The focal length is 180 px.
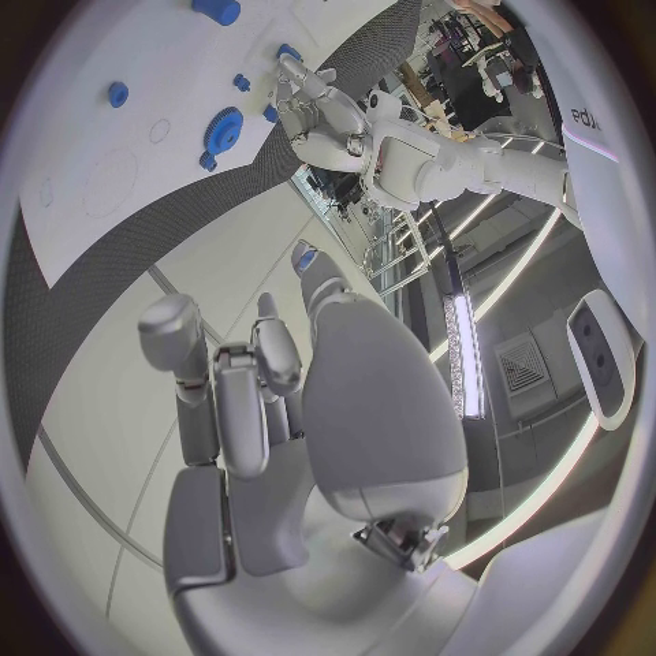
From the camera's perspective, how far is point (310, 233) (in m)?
1.415

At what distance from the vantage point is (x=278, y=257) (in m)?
1.363

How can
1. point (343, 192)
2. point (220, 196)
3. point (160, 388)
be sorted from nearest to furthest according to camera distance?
1. point (220, 196)
2. point (160, 388)
3. point (343, 192)

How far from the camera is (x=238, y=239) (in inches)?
42.94

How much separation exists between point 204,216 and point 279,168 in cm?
31.5

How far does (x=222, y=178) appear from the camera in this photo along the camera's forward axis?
0.294 meters

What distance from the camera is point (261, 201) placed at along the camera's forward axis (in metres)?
1.137

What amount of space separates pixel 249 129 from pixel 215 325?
106.7 centimetres

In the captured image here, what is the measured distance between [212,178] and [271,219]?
3.482 feet

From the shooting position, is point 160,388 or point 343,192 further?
point 343,192

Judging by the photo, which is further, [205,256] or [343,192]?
[343,192]

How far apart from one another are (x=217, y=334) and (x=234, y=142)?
1099 millimetres

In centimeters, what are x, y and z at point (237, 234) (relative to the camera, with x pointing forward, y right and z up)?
(107.3, -55.7, 49.2)

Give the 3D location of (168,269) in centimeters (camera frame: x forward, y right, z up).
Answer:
(78.1, -83.6, 25.5)

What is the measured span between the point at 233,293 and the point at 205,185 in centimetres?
96.9

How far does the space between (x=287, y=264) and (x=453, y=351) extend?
123.4 centimetres

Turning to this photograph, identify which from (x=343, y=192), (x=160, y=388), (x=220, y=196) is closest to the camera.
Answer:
(x=220, y=196)

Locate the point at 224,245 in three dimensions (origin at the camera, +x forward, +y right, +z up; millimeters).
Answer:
(1029, -617, 420)

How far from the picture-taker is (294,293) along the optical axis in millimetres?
1499

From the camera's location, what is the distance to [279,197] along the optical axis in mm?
1226

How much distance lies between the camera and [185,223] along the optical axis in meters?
0.292

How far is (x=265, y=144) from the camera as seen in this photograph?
12.72 inches
